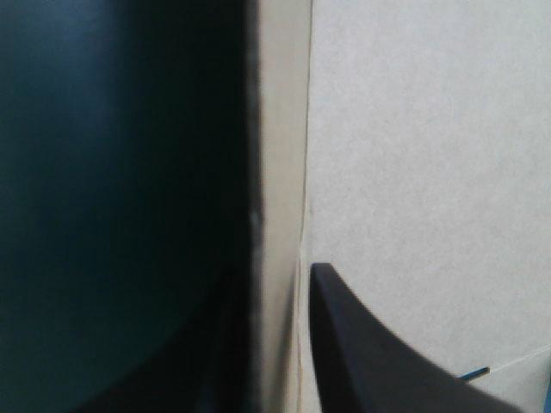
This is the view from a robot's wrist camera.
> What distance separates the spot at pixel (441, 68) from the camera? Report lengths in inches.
6.9
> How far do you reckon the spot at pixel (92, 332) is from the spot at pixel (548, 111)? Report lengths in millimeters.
223
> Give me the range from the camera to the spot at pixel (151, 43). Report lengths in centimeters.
12.2
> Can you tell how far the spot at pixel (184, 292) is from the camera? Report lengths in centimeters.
14.1
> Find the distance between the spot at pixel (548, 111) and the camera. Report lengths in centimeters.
21.2
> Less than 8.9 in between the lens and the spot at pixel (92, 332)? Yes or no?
yes
